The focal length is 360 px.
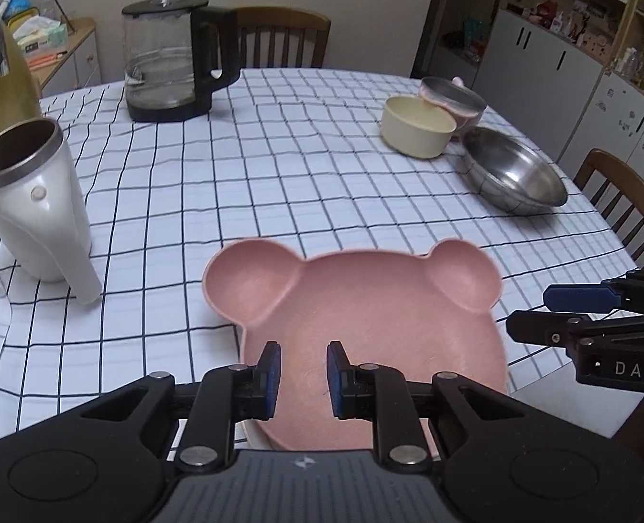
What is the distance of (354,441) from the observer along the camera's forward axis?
0.719 feet

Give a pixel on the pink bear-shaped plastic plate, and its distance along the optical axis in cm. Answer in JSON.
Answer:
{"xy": [369, 323], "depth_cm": 27.7}

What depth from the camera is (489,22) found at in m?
2.295

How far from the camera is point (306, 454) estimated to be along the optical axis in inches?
2.37

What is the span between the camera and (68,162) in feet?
0.735

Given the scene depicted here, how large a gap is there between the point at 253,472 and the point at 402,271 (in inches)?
9.72

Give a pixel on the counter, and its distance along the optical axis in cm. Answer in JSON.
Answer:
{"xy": [308, 161], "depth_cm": 45.2}

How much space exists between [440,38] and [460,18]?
0.296 metres

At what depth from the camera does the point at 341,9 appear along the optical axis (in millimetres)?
1124

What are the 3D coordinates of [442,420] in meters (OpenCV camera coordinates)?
(0.032, 0.041, 0.082)

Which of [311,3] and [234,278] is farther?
[311,3]

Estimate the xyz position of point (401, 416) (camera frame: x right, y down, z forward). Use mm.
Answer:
(18, 35, 74)

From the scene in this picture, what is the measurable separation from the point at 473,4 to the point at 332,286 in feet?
11.146

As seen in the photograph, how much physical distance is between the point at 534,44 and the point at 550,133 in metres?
0.656

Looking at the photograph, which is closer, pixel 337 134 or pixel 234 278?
pixel 234 278

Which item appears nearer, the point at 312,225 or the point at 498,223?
the point at 312,225

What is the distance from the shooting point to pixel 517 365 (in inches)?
11.86

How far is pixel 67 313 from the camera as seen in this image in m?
0.256

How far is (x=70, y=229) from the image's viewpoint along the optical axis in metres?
0.211
